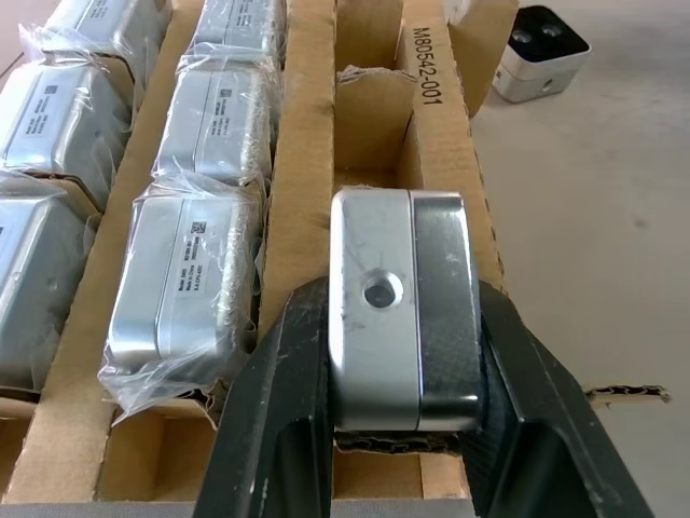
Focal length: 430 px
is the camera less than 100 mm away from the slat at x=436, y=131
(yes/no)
no

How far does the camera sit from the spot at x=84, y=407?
roughly 88 mm

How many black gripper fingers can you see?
There are two black gripper fingers.

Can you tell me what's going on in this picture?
A black two-fingered gripper is holding a silver metal device over a cardboard tray with compartments, next to rows of similar devices wrapped in clear plastic.

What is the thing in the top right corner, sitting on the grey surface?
A small silver device with a black face

